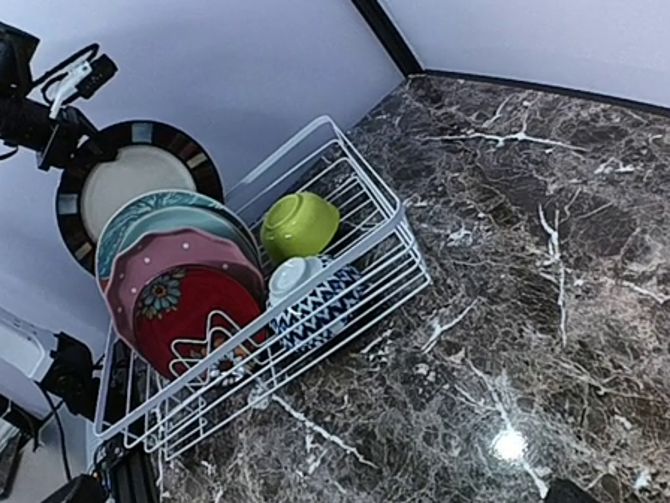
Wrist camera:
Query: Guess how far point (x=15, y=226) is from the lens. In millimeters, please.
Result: 731 millimeters
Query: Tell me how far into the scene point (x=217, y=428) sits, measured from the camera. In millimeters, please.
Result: 561 millimeters
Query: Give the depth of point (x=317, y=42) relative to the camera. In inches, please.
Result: 33.7 inches
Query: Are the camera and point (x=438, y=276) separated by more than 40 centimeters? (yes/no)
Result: yes
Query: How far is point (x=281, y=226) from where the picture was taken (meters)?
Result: 0.631 meters
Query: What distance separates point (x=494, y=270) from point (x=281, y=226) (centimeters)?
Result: 27.1 centimeters
